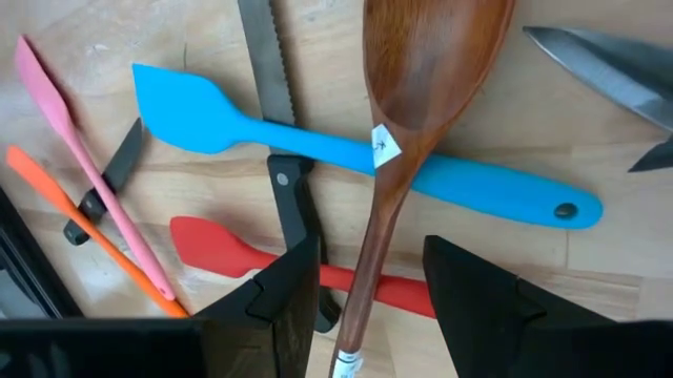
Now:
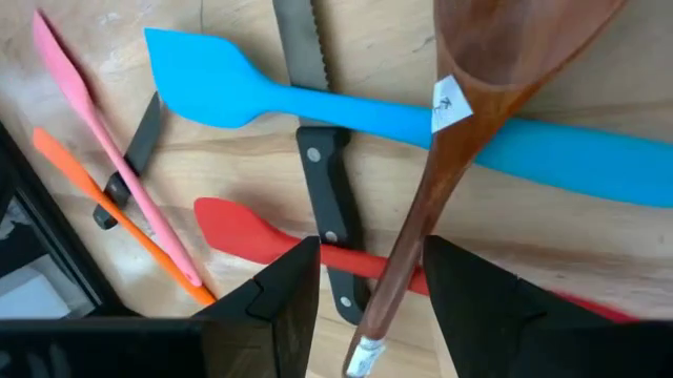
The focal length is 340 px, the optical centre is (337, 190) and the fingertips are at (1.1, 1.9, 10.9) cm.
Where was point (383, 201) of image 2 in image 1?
[342, 220]
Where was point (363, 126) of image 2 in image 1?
[323, 157]
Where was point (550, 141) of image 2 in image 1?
[464, 174]
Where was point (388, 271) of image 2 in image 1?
[356, 281]
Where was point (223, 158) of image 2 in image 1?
[200, 179]
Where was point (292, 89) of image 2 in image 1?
[265, 124]
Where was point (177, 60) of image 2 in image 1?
[161, 93]
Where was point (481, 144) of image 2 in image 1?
[410, 176]
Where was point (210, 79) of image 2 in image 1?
[192, 111]
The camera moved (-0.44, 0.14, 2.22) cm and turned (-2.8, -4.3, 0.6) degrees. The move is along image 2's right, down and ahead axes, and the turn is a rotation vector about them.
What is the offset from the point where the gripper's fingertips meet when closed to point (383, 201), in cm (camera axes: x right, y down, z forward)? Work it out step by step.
Same point in image 1: (342, 220)
Lens distortion: small
Without the rotation = (342, 220) rotated by (2.8, 4.3, -0.6) degrees = (368, 203)
Parallax in x = 368 - 383 = -15 px
Pixels from centre = 368 - 337 = 31 px
Depth = (focal length * move right - pixels from centre * move ahead) / parallax = (340 * (-0.44) - 31 * 2.22) / (-15) = (-149.6 - 68.82) / (-15) = -218.42 / (-15) = 14.6 cm
Right of the camera = (x - centre x) * depth / focal length = (383 - 337) * 14.6 / 340 = 2.0 cm
Down from the camera = (y - centre y) * depth / focal length = (201 - 190) * 14.6 / 340 = 0.5 cm
Offset = (right, down, depth) - fingertips = (2.0, 0.5, 14.6) - (1.1, 1.9, 10.9) = (0.9, -1.4, 3.7) cm
Between the fingers? no
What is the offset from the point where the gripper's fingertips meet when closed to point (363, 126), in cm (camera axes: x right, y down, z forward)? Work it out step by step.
Same point in image 1: (323, 157)
Lens distortion: small
Without the rotation = (323, 157) rotated by (2.8, 4.3, -0.6) degrees = (348, 140)
Parallax in x = 348 - 363 = -15 px
Pixels from centre = 348 - 337 = 11 px
Depth = (focal length * move right - pixels from centre * move ahead) / parallax = (340 * (-0.44) - 11 * 2.22) / (-15) = (-149.6 - 24.42) / (-15) = -174.02 / (-15) = 11.6 cm
Right of the camera = (x - centre x) * depth / focal length = (363 - 337) * 11.6 / 340 = 0.9 cm
Down from the camera = (y - centre y) * depth / focal length = (126 - 190) * 11.6 / 340 = -2.2 cm
Offset = (right, down, depth) - fingertips = (0.9, -2.2, 11.6) - (1.1, 1.9, 10.9) = (-0.2, -4.1, 0.7) cm
Between the fingers? no
